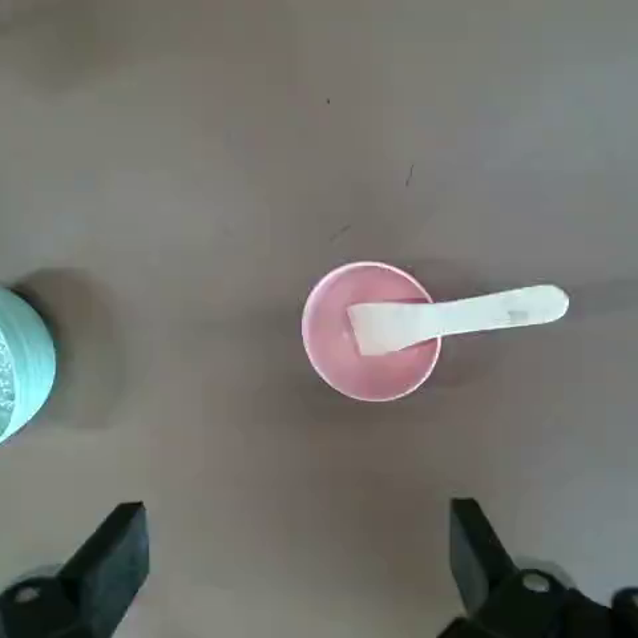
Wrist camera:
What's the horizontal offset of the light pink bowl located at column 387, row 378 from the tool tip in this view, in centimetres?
5.7 right
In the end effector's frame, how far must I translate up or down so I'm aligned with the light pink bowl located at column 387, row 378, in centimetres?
3.0 down
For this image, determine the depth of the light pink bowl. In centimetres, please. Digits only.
45.6
